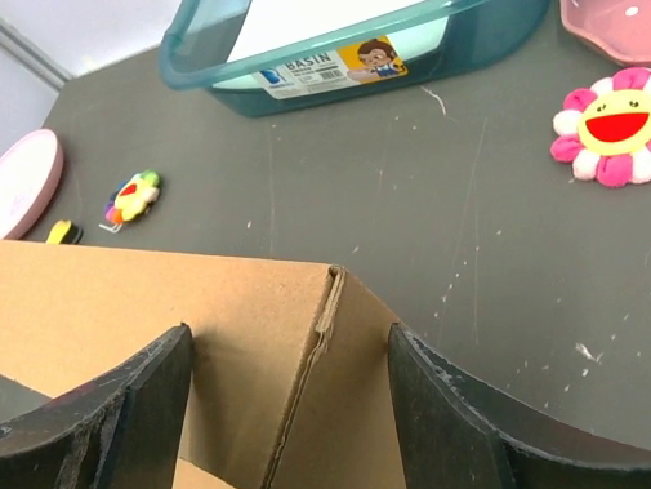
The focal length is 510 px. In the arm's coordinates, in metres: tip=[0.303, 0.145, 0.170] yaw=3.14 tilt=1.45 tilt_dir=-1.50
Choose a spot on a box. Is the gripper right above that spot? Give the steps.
Box: at (289, 419)
Going straight down, the gripper lands at: (292, 338)
Error right in the image ≈ 0.007 m
Error up in the image ≈ -0.028 m
Image right, in the arm's axes = (cos(yaw), sin(yaw)) = (cos(3.14), sin(3.14)) = (-1.000, 0.002)
Image up, in the arm's axes = (-sin(yaw), cos(yaw)) = (-0.002, -1.000)
Move = error right × image right + error up × image up = 0.007 × (-1.000, 0.002) + (-0.028) × (-0.002, -1.000) = (-0.007, 0.028) m
Goal = tip + move = (0.303, 0.145) + (-0.007, 0.028) = (0.296, 0.173) m
Length of the move = √((-0.007)² + 0.028²) = 0.029 m
Lined up (within 0.02 m)? 0.029 ≥ 0.02, so no
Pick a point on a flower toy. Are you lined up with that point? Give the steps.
Flower toy: at (624, 129)
Going straight down, the gripper lands at: (292, 338)
Error right in the image ≈ 0.127 m
Error up in the image ≈ 0.149 m
Image right, in the arm's axes = (cos(yaw), sin(yaw)) = (cos(3.14), sin(3.14)) = (-1.000, 0.002)
Image up, in the arm's axes = (-sin(yaw), cos(yaw)) = (-0.002, -1.000)
Move = error right × image right + error up × image up = 0.127 × (-1.000, 0.002) + 0.149 × (-0.002, -1.000) = (-0.127, -0.149) m
Goal = tip + move = (0.303, 0.145) + (-0.127, -0.149) = (0.176, -0.004) m
Length of the move = √((-0.127)² + (-0.149)²) = 0.196 m
Lined up (within 0.02 m)? 0.196 ≥ 0.02, so no
